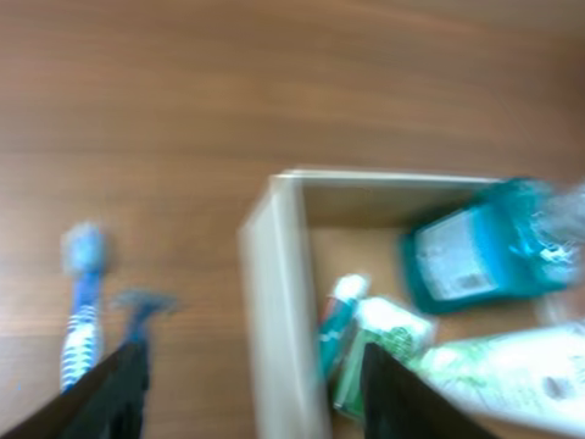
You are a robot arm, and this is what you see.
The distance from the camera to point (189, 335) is 11.4 in.
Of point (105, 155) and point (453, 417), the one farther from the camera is point (105, 155).
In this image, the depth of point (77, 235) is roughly 11.3 in.
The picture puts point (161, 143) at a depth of 13.3 in.
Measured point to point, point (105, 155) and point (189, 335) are 6.5 in apart.
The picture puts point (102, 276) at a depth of 11.2 in.
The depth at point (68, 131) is 12.4 in.
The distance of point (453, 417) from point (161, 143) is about 12.8 in.
